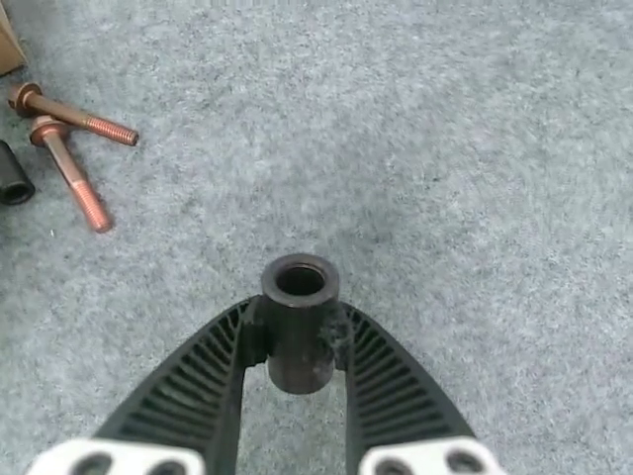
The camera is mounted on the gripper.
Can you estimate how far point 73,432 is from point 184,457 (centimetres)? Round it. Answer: 17
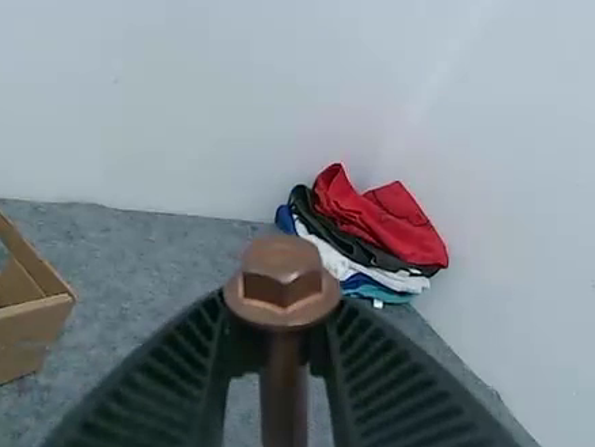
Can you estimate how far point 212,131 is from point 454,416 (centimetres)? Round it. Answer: 59
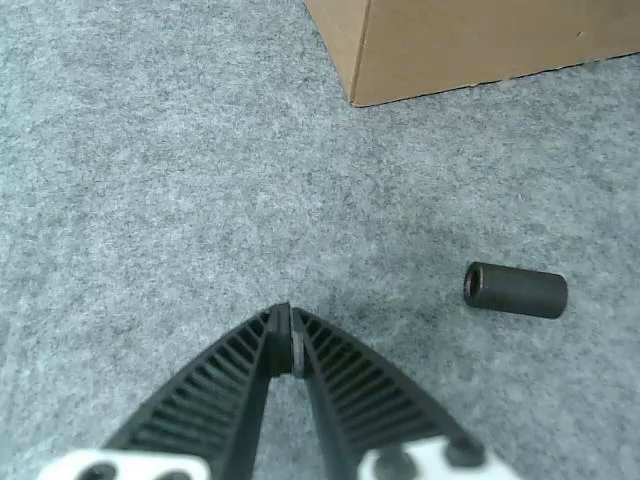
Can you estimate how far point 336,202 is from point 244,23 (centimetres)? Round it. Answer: 12
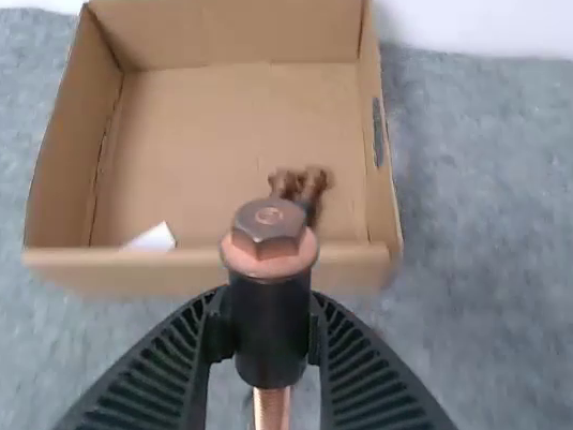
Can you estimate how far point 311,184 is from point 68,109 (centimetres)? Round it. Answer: 16
